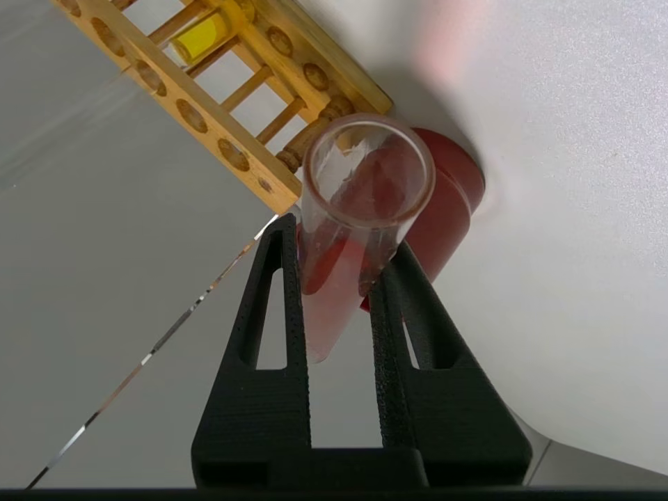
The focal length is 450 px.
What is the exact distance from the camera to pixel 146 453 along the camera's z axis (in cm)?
39.7

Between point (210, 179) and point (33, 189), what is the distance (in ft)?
0.53

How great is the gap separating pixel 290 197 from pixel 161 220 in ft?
0.77

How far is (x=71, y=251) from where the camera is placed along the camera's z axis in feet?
1.29

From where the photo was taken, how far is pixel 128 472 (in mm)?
391

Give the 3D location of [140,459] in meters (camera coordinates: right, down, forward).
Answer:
(-0.177, 0.191, 0.395)

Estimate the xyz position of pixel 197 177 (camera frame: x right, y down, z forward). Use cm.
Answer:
(-13.7, -7.2, 43.6)

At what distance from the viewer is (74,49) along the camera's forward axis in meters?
0.41

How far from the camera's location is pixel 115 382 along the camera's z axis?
395mm

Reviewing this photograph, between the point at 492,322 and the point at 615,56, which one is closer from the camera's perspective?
the point at 615,56

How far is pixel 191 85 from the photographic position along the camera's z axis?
0.22 metres

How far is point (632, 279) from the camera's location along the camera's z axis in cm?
26.3

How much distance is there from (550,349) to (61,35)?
0.52 meters

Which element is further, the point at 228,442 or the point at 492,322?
the point at 492,322

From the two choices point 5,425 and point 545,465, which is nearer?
point 5,425

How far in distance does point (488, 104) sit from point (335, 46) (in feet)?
0.30

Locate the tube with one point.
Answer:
(365, 177)

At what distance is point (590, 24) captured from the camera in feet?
0.57
